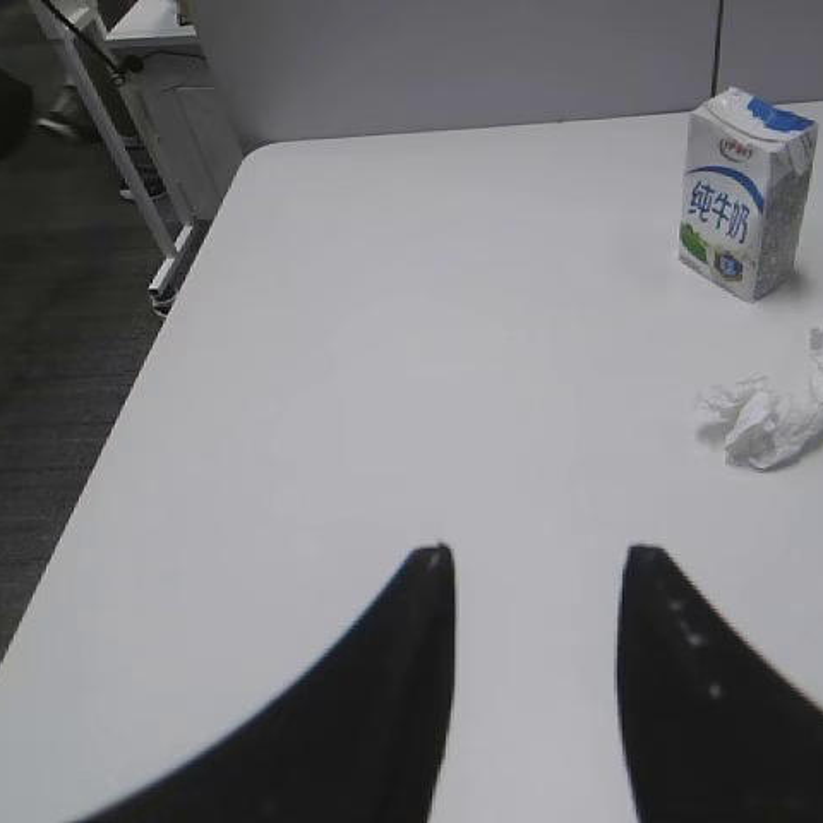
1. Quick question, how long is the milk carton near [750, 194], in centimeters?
Maybe 11.2 centimeters.
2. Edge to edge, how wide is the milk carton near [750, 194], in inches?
I'd put it at 2.8 inches.
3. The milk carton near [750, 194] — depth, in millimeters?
Close to 465 millimeters.
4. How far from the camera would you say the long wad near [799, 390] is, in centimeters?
The camera is 45.7 centimeters from the long wad near [799, 390].
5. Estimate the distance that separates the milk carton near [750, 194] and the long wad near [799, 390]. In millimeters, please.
Roughly 111 millimeters in a straight line.
